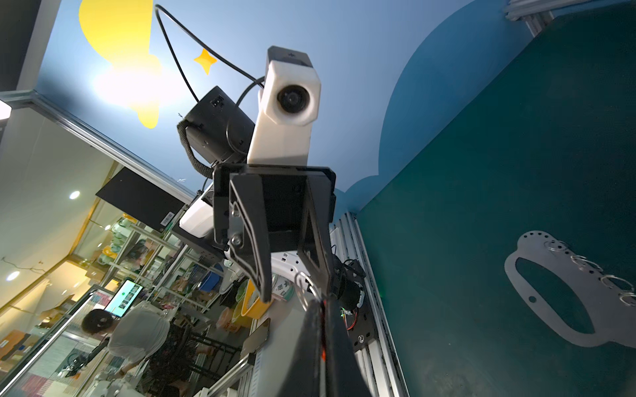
- Compare pixel (411, 15) with pixel (542, 353): which one is closer to the camera?
(A) pixel (542, 353)
(B) pixel (411, 15)
- (A)
- dist pixel (529, 42) to pixel (454, 242)?
(A) 259 mm
(B) 555 mm
- (B)
- Camera-to-pixel (568, 293) range?
(A) 103 mm
(B) 170 mm
(C) 280 mm
- (C)
- In terms of distance to the camera, which is greater: pixel (395, 208) or pixel (454, 242)?
(A) pixel (454, 242)
(B) pixel (395, 208)
- (B)
